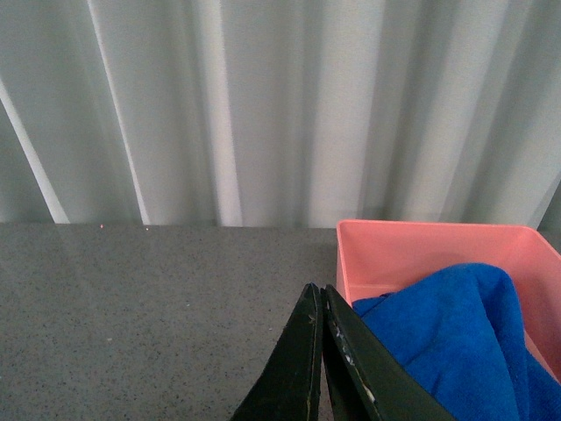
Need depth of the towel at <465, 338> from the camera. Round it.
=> Around 32cm.
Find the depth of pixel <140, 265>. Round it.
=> Around 54cm.
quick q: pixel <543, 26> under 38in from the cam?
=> Yes.
